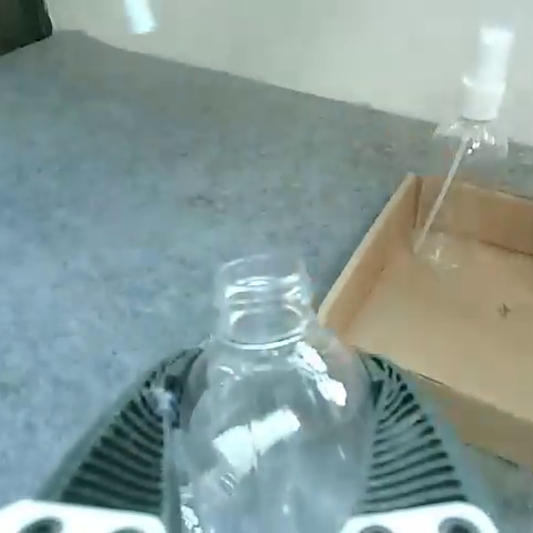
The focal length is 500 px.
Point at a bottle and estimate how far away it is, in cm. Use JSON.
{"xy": [469, 147], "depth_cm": 26.5}
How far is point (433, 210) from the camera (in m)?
0.308
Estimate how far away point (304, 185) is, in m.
0.395
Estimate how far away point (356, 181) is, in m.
0.398
